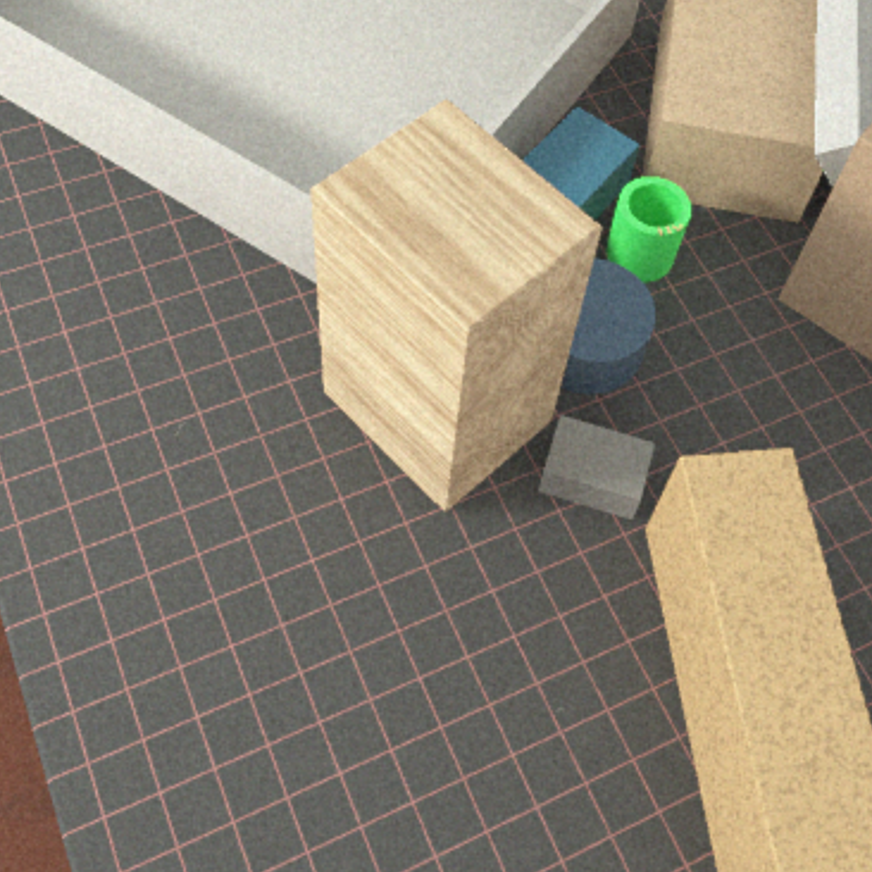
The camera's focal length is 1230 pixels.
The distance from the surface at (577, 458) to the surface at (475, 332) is 12 cm.
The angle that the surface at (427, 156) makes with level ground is 0 deg.
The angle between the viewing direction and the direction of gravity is 27 deg.
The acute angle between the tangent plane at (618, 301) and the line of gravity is 90 deg.
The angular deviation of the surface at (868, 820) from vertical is 90 deg.
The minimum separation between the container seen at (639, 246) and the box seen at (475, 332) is 8 cm.
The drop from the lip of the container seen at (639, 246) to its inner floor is 3 cm.
